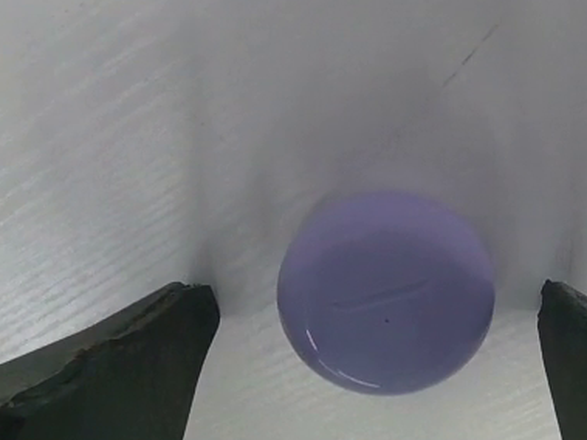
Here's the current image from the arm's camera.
The range from the camera to the point at 330,178 is 14.0 centimeters.
The camera is separated from the point at 220,53 by 13.3 centimeters.
In this image, the depth of the point at 487,194 is roughly 13.7 centimeters.
Along the camera's viewing axis, the point at 161,203 is 14.8 centimeters out.
